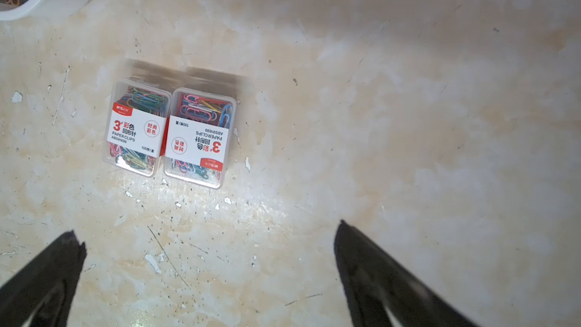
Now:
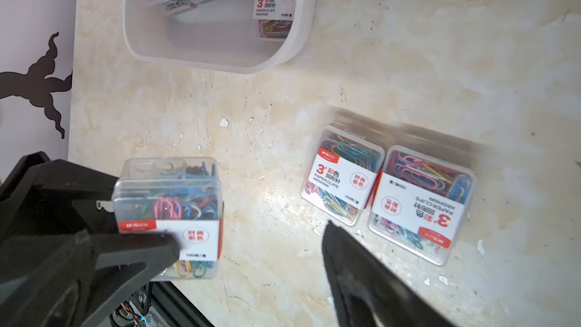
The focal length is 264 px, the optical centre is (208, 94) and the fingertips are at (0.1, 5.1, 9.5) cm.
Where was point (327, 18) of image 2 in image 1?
out of view
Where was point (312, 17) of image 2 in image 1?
out of view
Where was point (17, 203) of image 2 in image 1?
out of view
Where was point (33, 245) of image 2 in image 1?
out of view
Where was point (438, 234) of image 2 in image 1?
[214, 160]
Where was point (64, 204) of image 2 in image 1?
out of view
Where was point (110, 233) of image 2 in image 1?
out of view
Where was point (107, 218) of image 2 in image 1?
out of view
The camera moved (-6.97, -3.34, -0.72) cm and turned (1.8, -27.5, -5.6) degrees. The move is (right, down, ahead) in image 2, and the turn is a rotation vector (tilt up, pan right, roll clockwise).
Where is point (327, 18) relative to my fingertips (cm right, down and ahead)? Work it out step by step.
Match in image 1: out of view, so can't triangulate
Depth by eye ~ 25.3 cm
Right of the camera ~ 11.5 cm
Down from the camera ~ -6.8 cm
From the fingertips = (right, down, depth) - fingertips = (11.5, -6.8, 25.3) - (0.1, 5.1, 9.5) = (11.4, -11.9, 15.8) cm
Between the fingers? no
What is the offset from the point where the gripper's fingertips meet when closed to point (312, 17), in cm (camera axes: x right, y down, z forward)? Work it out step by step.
Match in image 1: out of view, so can't triangulate
Depth by eye ~ 25.3 cm
Right of the camera ~ 10.0 cm
Down from the camera ~ -6.9 cm
From the fingertips = (right, down, depth) - fingertips = (10.0, -6.9, 25.3) - (0.1, 5.1, 9.5) = (9.9, -12.0, 15.8) cm
Between the fingers? no
